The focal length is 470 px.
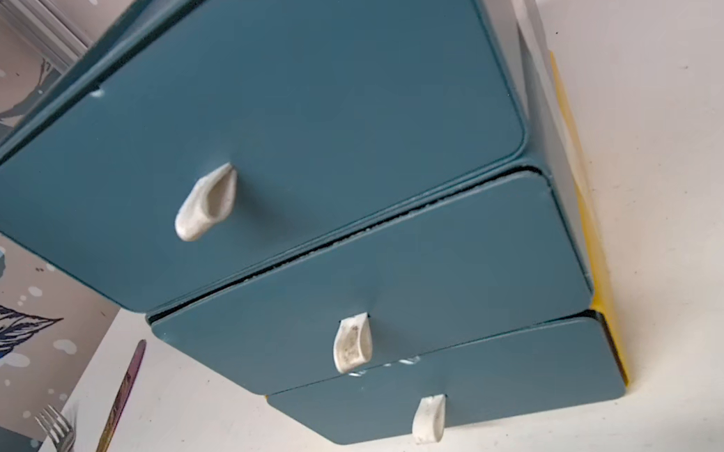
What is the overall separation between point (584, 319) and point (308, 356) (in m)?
0.13

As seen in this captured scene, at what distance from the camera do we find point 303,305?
0.644 feet

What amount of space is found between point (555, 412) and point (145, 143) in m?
0.22

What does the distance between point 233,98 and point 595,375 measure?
0.18 meters

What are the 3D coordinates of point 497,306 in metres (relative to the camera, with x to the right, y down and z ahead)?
(0.055, 0.030, 0.180)

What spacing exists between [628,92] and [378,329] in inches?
11.54

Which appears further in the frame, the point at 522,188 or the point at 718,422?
the point at 718,422

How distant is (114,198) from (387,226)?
9.2cm

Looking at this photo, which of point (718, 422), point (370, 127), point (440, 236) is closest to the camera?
point (370, 127)

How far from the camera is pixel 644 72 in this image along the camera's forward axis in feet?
1.20

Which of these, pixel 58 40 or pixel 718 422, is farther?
pixel 58 40

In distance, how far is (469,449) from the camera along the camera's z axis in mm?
247

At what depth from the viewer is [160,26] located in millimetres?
131

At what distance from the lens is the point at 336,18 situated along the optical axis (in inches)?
4.78

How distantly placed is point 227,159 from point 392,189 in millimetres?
51

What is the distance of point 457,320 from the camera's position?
0.19 metres

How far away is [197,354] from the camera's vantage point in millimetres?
232

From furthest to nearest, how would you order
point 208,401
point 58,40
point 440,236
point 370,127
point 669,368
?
point 58,40 → point 208,401 → point 669,368 → point 440,236 → point 370,127

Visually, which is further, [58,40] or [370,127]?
[58,40]

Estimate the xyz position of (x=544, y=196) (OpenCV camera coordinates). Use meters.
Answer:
(0.057, -0.008, 0.143)

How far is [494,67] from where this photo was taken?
0.12m

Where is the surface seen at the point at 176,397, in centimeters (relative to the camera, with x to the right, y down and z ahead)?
(-17.6, 15.6, 45.9)

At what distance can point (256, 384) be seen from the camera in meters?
0.25
